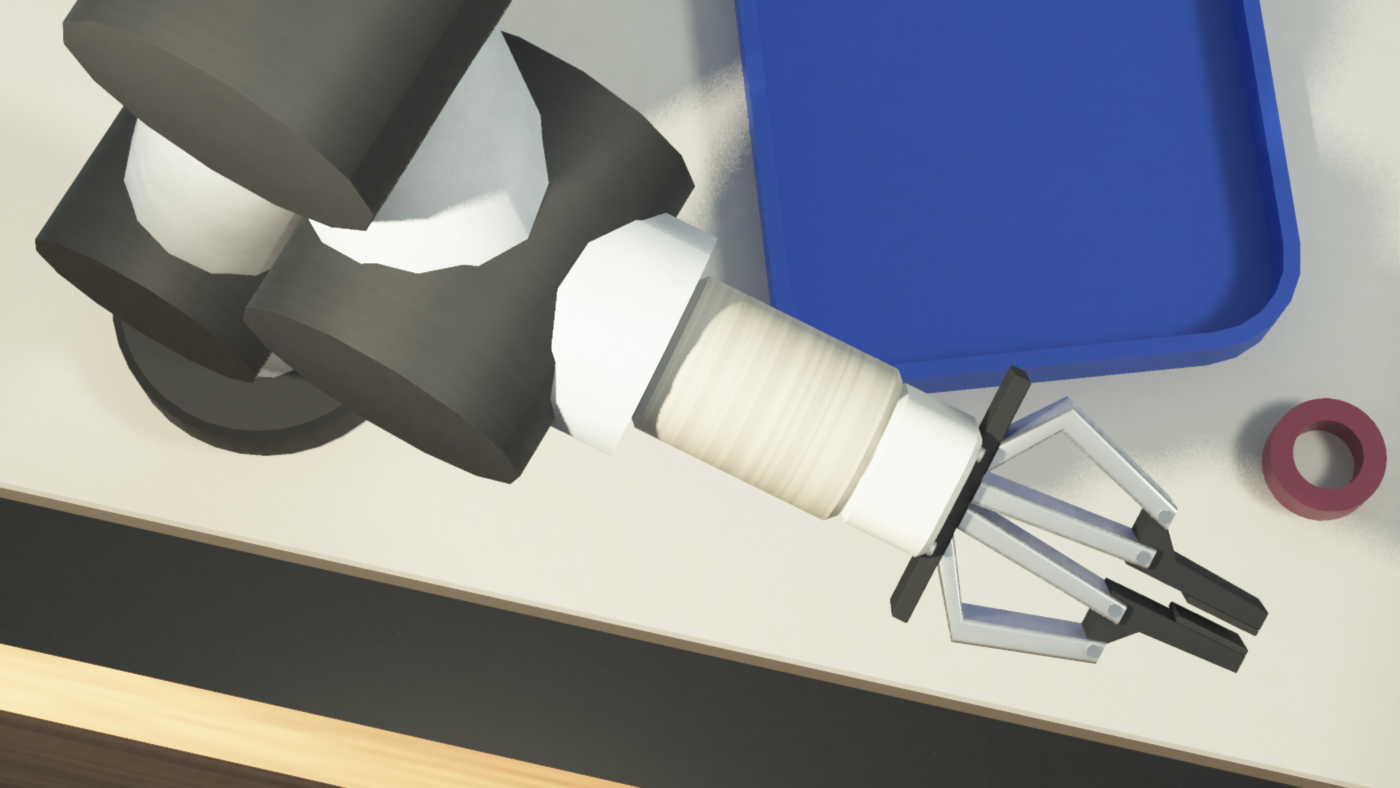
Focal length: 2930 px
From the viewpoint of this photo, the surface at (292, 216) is 1.02 m away.
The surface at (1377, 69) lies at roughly 1.39 m from the camera.
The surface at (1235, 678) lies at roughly 1.31 m from the camera.
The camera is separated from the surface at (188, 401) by 1.30 m.
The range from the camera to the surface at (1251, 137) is 1.38 m.
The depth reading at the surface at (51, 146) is 1.37 m.
